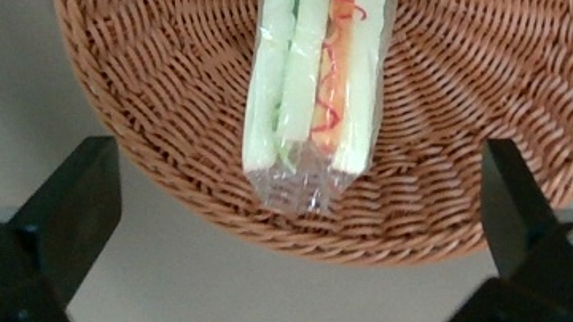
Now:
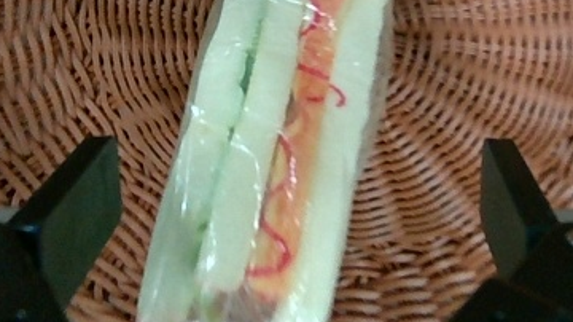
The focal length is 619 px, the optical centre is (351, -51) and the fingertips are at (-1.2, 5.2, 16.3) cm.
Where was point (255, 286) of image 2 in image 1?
[317, 138]
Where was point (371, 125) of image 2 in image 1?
[386, 30]
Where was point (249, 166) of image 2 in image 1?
[304, 63]
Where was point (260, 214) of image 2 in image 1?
[315, 94]
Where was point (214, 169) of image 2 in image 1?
[281, 68]
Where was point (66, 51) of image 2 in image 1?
[157, 15]
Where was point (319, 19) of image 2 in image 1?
out of view
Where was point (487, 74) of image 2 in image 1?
out of view
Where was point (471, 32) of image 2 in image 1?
out of view
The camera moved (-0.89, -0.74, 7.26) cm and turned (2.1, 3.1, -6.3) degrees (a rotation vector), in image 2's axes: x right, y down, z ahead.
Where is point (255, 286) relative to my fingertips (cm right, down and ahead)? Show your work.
Match in image 1: (317, 138)
Lens distortion: small
With the camera's turn undone = (317, 138) rotated by (-2.1, -3.1, 6.3) degrees = (261, 157)
Parallax in y = 157 - 286 = -129 px
Pixels from centre = 157 - (-51) = 208 px
Depth = (focal length · move down - pixels from centre · move ahead) / parallax = (619 · (-0.74) - 208 · 7.26) / (-129) = (-458.06 - 1510.08) / (-129) = -1968.14 / (-129) = 15.3 cm
Right of the camera = (x - centre x) · depth / focal length = (255 - 351) · 15.3 / 619 = -2.4 cm
Down from the camera = (y - centre y) · depth / focal length = (286 - (-51)) · 15.3 / 619 = 8.3 cm
From the fingertips = (right, down, depth) - fingertips = (-2.4, 8.3, 15.3) - (-1.2, 5.2, 16.3) = (-1.2, 3.1, -1.0) cm
Between the fingers? no
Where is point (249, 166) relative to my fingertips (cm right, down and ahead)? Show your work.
Match in image 1: (304, 63)
Lens distortion: small
With the camera's turn undone = (304, 63) rotated by (-2.1, -3.1, 6.3) degrees = (256, 80)
Parallax in y = 80 - 166 = -86 px
Pixels from centre = 80 - (-51) = 131 px
Depth = (focal length · move down - pixels from centre · move ahead) / parallax = (619 · (-0.74) - 131 · 7.26) / (-86) = (-458.06 - 951.06) / (-86) = -1409.12 / (-86) = 16.4 cm
Right of the camera = (x - centre x) · depth / focal length = (249 - 351) · 16.4 / 619 = -2.7 cm
Down from the camera = (y - centre y) · depth / focal length = (166 - (-51)) · 16.4 / 619 = 5.7 cm
From the fingertips = (right, down, depth) - fingertips = (-2.7, 5.7, 16.4) - (-1.2, 5.2, 16.3) = (-1.5, 0.5, 0.1) cm
Between the fingers? yes
